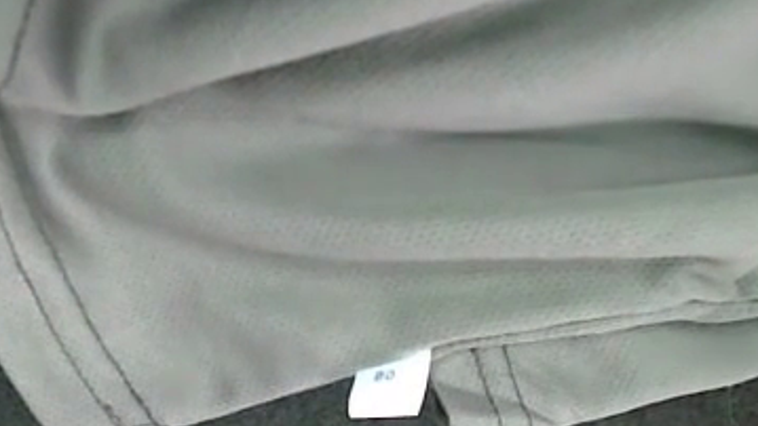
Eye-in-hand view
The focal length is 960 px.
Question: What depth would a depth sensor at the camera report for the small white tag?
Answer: ~193 mm.

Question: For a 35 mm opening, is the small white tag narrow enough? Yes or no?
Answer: Yes.

